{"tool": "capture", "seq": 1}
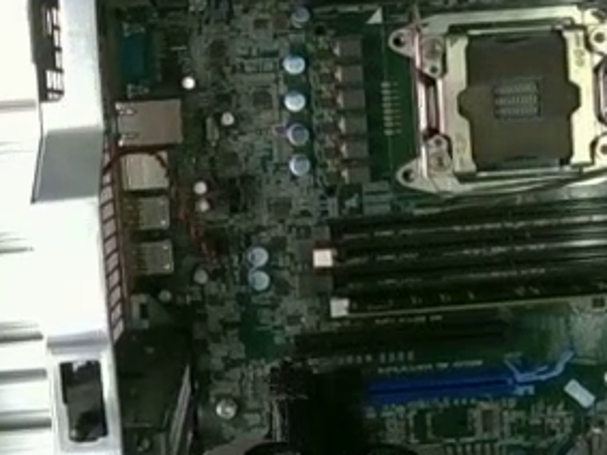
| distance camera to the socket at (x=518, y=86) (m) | 0.350 |
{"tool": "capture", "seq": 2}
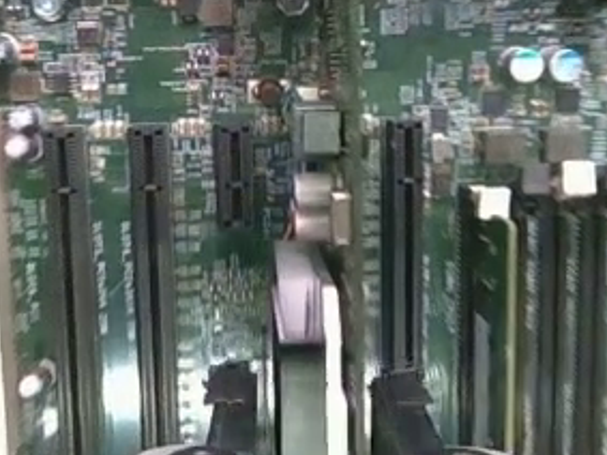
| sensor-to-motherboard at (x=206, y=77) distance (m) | 0.203 |
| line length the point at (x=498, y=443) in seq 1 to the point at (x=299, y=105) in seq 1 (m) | 0.166 |
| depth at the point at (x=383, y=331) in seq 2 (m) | 0.215 |
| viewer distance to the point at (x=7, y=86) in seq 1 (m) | 0.356 |
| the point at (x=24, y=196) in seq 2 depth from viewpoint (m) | 0.203 |
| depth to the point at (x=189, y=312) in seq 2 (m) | 0.213 |
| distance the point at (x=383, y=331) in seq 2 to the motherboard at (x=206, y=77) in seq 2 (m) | 0.077 |
